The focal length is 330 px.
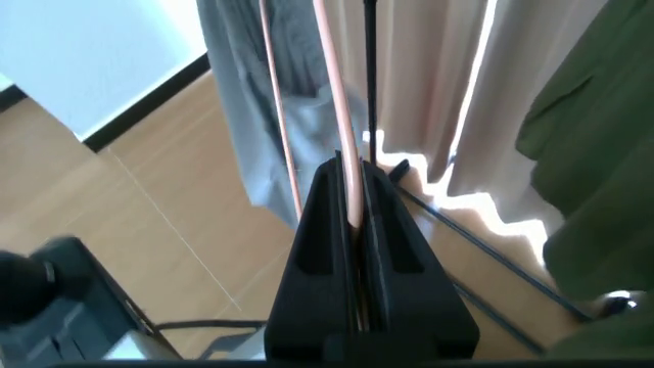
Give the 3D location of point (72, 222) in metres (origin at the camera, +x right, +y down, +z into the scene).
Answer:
(-1.089, 0.162, 1.412)

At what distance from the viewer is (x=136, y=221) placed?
4.413ft

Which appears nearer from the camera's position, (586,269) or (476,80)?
(586,269)

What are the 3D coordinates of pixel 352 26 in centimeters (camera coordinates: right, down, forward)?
(7.1, -40.3, 83.7)

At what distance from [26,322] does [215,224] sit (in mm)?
848

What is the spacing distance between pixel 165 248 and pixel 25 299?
2.948 feet

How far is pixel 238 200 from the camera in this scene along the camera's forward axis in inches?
50.68

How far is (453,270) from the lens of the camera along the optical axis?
40.79 inches

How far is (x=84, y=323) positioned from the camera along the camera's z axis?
41.3 cm

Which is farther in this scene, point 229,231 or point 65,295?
point 229,231

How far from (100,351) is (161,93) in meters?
1.530

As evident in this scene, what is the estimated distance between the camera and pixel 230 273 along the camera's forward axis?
115.6 cm

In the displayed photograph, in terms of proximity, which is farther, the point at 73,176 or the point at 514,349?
the point at 73,176

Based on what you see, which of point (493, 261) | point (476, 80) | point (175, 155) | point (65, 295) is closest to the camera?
point (65, 295)

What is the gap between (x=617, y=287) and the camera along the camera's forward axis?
1.489 ft

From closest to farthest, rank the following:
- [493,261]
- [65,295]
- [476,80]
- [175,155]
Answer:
[65,295]
[476,80]
[493,261]
[175,155]

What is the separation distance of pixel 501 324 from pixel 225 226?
0.964 m

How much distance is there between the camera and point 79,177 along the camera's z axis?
152.3cm

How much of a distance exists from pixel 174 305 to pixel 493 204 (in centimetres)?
113.4

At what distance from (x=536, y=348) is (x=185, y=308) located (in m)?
1.088

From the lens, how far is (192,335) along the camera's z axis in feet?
3.546

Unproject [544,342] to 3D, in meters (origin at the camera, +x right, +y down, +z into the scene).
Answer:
(0.606, 0.435, 0.901)

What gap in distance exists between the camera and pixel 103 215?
1394 mm
